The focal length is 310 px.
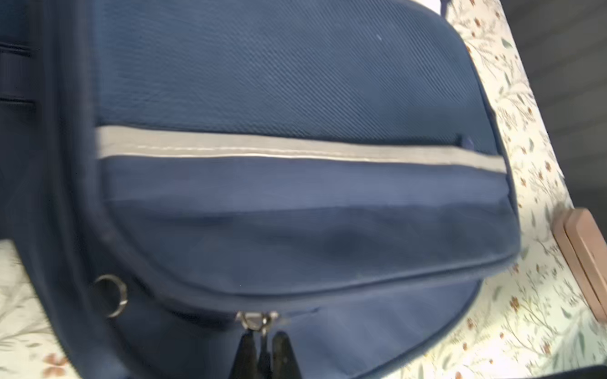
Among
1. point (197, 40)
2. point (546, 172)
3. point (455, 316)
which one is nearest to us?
point (197, 40)

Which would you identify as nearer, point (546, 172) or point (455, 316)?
point (455, 316)

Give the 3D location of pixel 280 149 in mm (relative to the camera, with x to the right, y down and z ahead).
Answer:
(-9, -14, 109)

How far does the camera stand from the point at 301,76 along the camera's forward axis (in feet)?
0.416

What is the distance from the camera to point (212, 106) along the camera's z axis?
0.102m

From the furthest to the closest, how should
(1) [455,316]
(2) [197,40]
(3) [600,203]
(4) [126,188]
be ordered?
(3) [600,203] → (1) [455,316] → (2) [197,40] → (4) [126,188]

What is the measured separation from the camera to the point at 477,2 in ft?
1.849

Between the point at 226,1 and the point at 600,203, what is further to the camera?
the point at 600,203

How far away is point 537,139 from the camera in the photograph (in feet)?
1.889

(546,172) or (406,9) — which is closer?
(406,9)

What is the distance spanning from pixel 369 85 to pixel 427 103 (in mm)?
41

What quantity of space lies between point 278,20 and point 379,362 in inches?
5.60

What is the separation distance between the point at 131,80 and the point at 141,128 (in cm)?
1.7

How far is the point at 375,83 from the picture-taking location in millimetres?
151

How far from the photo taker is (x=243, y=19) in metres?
0.120

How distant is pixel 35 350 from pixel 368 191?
0.212 metres

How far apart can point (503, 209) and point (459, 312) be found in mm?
56

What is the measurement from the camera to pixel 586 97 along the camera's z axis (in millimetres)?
599

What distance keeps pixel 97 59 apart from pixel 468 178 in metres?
0.168

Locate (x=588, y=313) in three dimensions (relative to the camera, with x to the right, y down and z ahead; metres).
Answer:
(0.426, 0.174, 0.541)

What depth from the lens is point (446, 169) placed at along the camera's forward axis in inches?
6.14

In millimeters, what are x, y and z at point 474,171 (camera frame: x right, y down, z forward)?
(85, -9, 169)

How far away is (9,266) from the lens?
0.547 ft
